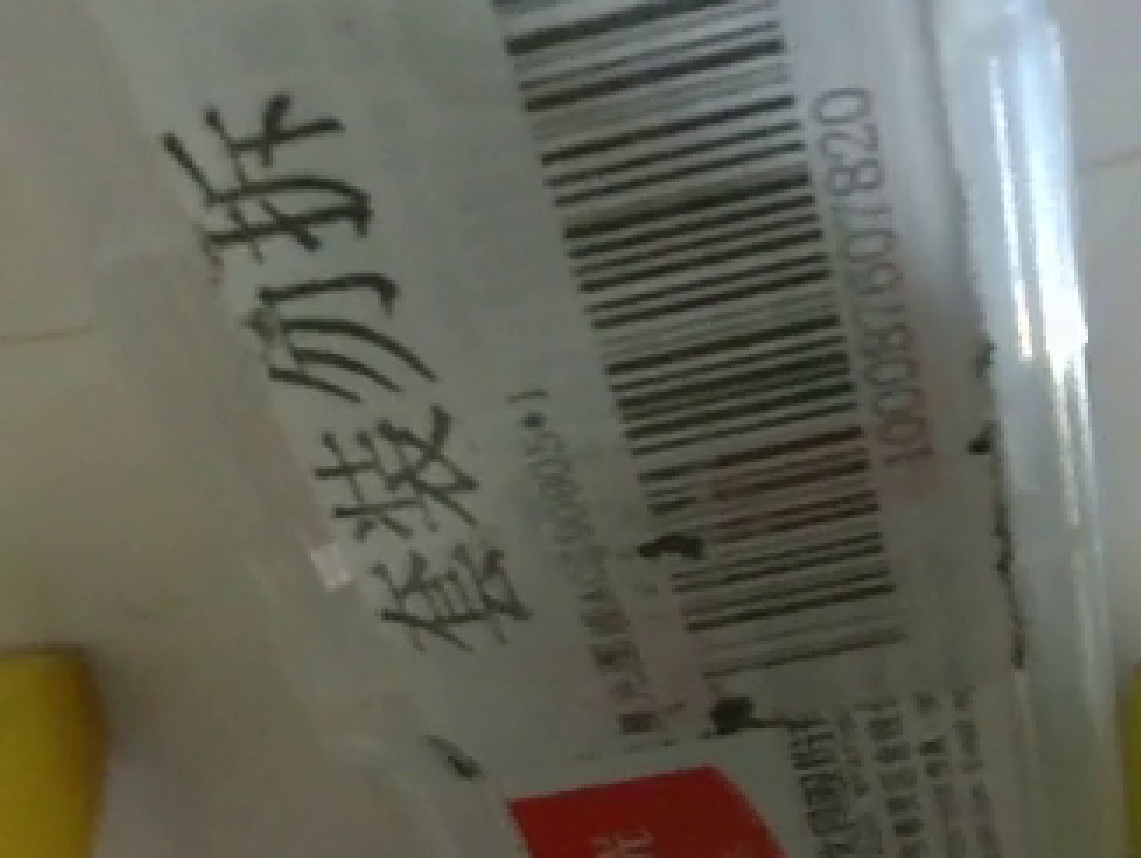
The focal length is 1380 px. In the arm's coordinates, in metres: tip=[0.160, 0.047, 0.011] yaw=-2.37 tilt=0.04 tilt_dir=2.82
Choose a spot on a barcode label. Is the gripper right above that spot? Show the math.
Barcode label: pixel (635, 411)
Going straight down, the gripper lands at: (611, 730)
Gap right in the image ≈ 0.001 m
Gap up in the image ≈ 0.030 m
Image right, in the arm's axes = (cos(yaw), sin(yaw)) = (cos(-2.37), sin(-2.37)) = (-0.717, -0.697)
Image up, in the arm's axes = (-sin(yaw), cos(yaw)) = (0.697, -0.717)
Move = gap right × image right + gap up × image up = 0.001 × (-0.717, -0.697) + 0.030 × (0.697, -0.717) = (0.020, -0.022) m
New position = tip + move = (0.160, 0.047) + (0.020, -0.022) = (0.180, 0.025) m
Distance to move = √(0.020² + (-0.022)²) = 0.030 m
Lined up (within 0.02 m)? 0.030 ≥ 0.02, so no
